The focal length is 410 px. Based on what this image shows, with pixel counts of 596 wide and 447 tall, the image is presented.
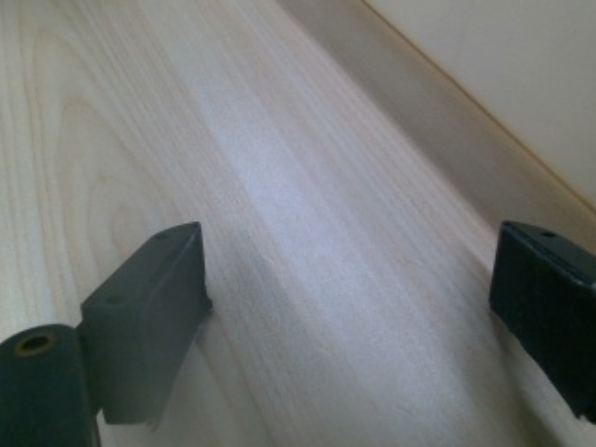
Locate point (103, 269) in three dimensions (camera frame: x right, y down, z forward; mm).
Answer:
(-52, 12, 110)

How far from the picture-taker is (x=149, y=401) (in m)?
0.064

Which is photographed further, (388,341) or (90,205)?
(90,205)

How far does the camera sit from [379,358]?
9.5 cm

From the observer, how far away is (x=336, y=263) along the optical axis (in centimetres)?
10.7

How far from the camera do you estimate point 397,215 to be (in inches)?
4.45

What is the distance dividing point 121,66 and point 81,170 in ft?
0.153

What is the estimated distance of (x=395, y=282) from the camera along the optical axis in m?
0.104

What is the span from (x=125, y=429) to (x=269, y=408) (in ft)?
0.101

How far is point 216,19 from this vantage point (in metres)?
0.159

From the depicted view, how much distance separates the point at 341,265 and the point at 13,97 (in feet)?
0.420

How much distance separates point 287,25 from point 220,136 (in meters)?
0.058

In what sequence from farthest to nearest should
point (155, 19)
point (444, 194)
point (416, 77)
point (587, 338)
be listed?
point (155, 19) > point (416, 77) > point (444, 194) > point (587, 338)

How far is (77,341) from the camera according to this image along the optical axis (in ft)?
0.201

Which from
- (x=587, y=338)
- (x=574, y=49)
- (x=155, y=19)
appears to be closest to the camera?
(x=587, y=338)

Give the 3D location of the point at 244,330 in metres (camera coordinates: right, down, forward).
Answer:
(-0.013, 0.026, 0.101)

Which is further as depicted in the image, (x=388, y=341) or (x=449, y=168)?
(x=449, y=168)

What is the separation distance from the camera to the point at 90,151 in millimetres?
130

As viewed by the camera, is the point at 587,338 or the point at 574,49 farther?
the point at 574,49

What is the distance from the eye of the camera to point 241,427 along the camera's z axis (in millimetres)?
90

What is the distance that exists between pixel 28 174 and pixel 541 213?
0.499 feet

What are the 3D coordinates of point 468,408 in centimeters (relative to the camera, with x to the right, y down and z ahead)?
(3.8, 4.2, 8.9)
